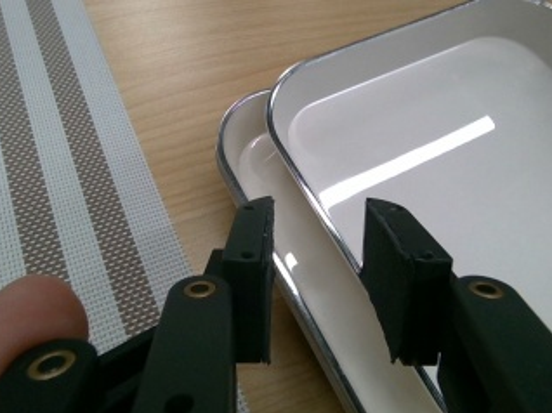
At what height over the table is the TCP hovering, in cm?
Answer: 3.2 cm
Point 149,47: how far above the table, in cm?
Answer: 0.0 cm
